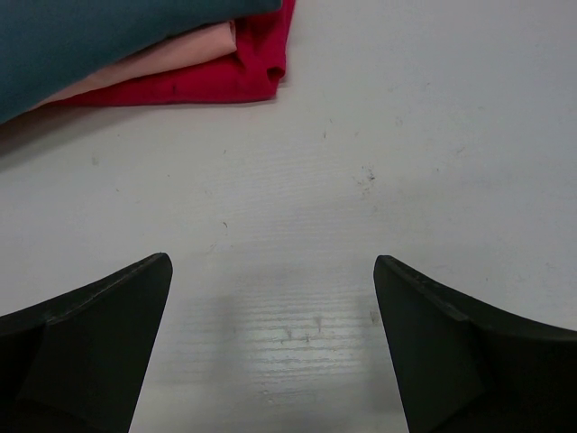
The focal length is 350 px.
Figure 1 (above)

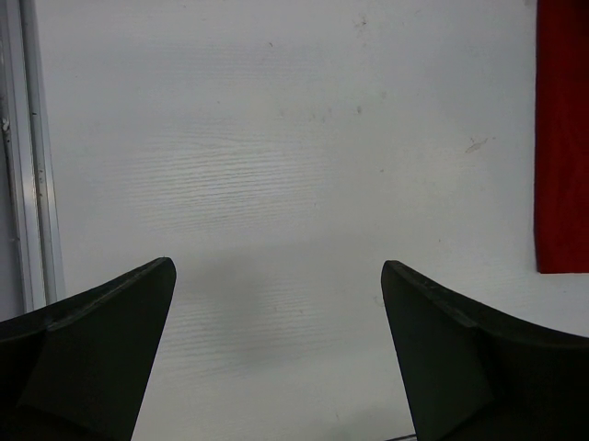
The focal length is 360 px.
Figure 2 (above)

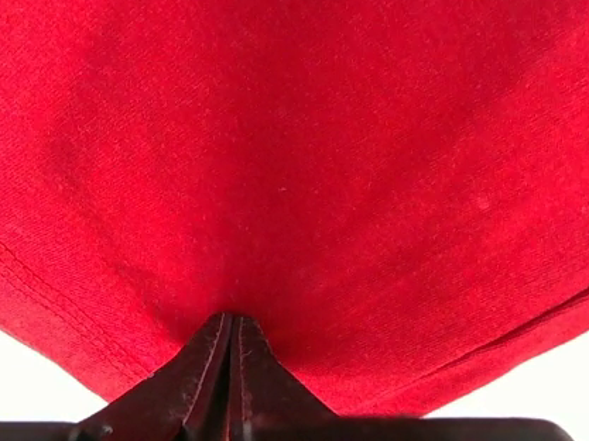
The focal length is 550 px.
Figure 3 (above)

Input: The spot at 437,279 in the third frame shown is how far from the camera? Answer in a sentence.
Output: From the lens, the spot at 437,279 in the third frame shown is about 13.0 cm away.
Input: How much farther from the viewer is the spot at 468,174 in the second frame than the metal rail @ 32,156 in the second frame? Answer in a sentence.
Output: Along the optical axis, the spot at 468,174 in the second frame is offset behind the metal rail @ 32,156 in the second frame by 5.4 cm.
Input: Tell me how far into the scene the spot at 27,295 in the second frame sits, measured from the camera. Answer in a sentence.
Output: The distance from the camera to the spot at 27,295 in the second frame is 31.9 cm.
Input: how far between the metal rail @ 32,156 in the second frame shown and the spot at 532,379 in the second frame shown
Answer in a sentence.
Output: The distance of the metal rail @ 32,156 in the second frame shown from the spot at 532,379 in the second frame shown is about 37.6 cm.
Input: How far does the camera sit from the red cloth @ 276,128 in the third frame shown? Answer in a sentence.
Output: The z-distance from the camera to the red cloth @ 276,128 in the third frame shown is 11.5 cm.
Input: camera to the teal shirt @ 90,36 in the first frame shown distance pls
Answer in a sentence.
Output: The teal shirt @ 90,36 in the first frame shown lies at roughly 21.1 cm from the camera.
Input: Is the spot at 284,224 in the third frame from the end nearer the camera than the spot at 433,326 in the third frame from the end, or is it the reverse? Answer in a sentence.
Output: Of the spot at 284,224 in the third frame from the end and the spot at 433,326 in the third frame from the end, the lower depth value goes to the spot at 433,326 in the third frame from the end.
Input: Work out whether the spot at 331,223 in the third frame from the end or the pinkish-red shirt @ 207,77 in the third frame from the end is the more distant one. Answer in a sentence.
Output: Of the spot at 331,223 in the third frame from the end and the pinkish-red shirt @ 207,77 in the third frame from the end, the one with the larger depth is the pinkish-red shirt @ 207,77 in the third frame from the end.
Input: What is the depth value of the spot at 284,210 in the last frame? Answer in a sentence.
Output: The spot at 284,210 in the last frame is at a depth of 12.3 cm.
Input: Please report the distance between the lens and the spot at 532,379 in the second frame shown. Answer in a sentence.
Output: The picture puts the spot at 532,379 in the second frame shown at a depth of 6.0 cm.
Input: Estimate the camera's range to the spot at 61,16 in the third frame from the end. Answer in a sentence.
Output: The camera is separated from the spot at 61,16 in the third frame from the end by 20.5 cm.
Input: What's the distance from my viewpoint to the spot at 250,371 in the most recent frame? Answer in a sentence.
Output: The range from the camera to the spot at 250,371 in the most recent frame is 9.9 cm.
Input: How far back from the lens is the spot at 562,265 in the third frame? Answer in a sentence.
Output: In camera coordinates, the spot at 562,265 in the third frame has a depth of 12.7 cm.
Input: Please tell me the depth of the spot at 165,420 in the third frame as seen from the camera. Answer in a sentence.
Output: The scene depth at the spot at 165,420 in the third frame is 7.5 cm.
